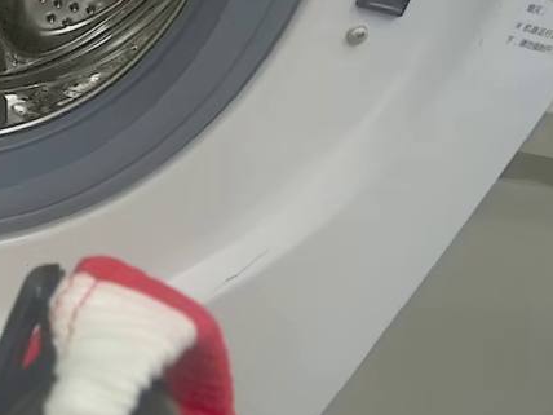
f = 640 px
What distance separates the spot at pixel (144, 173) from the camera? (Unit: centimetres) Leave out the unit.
28.3
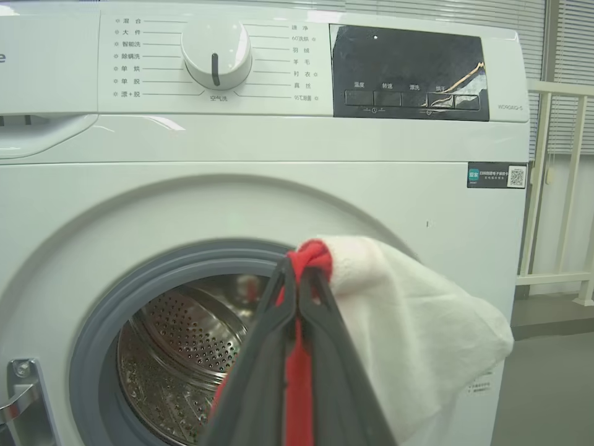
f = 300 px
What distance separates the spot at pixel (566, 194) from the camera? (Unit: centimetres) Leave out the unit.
117.9
